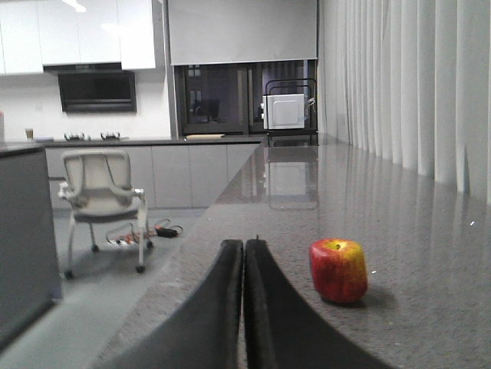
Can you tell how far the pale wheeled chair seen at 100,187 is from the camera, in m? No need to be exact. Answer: 2.60 meters.
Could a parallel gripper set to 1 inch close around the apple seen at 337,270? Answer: No.
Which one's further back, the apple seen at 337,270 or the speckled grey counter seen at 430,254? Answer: The speckled grey counter.
